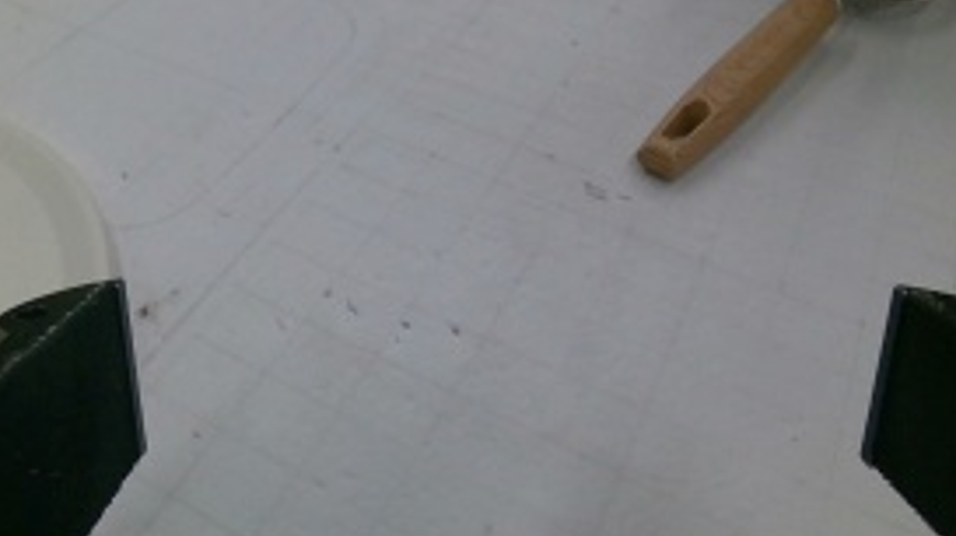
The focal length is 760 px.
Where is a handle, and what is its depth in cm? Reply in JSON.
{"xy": [740, 82], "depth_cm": 27.3}
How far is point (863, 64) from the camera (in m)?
0.315
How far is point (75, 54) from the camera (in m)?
0.296
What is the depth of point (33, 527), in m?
0.073
